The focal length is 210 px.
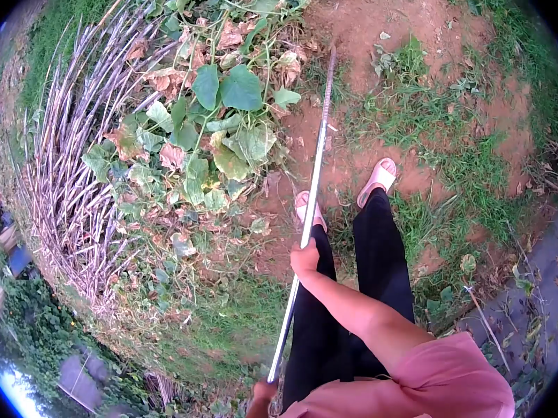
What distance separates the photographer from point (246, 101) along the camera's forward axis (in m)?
0.515

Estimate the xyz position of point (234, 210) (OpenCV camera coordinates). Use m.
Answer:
(-0.172, 0.006, 0.815)

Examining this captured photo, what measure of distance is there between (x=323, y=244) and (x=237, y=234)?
384mm

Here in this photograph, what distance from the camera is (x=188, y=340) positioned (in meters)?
1.714

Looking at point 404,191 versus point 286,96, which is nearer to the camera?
point 286,96

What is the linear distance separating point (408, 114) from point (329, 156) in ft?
1.256

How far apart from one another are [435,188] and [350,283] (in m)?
0.692

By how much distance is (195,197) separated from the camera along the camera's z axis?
0.793m

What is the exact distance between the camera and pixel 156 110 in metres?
0.622

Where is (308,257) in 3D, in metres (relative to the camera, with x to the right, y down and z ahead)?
(0.076, 0.124, 0.533)

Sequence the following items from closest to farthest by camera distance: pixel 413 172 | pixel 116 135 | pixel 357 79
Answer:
pixel 116 135
pixel 357 79
pixel 413 172

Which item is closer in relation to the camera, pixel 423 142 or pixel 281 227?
pixel 423 142

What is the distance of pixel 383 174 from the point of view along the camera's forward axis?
2.689 ft

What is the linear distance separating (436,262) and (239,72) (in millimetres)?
1449

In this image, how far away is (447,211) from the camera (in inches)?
36.53

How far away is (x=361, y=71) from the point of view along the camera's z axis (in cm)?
64.2

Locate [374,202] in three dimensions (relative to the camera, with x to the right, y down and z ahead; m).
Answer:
(0.376, -0.023, 0.783)

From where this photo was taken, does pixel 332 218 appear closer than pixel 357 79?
No

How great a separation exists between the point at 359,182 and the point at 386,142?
0.224 metres

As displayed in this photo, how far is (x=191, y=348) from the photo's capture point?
6.222ft

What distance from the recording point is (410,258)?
2.989 feet

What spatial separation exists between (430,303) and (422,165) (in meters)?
0.936

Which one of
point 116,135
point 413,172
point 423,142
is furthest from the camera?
point 413,172
